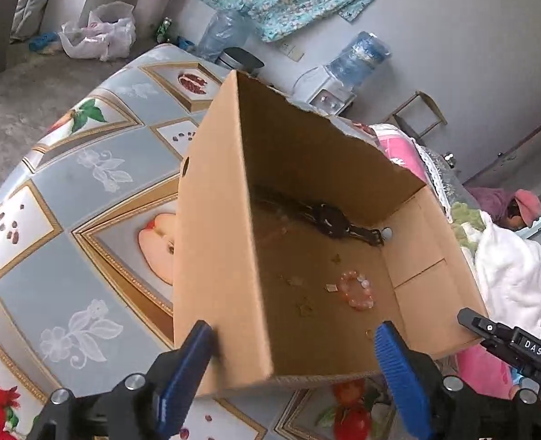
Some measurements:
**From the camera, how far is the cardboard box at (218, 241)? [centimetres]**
13.4

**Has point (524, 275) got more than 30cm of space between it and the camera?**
yes

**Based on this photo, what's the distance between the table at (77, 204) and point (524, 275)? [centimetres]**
79.9

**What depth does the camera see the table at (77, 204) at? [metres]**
0.183

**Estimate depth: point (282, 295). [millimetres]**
240

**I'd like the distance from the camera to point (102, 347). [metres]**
0.141

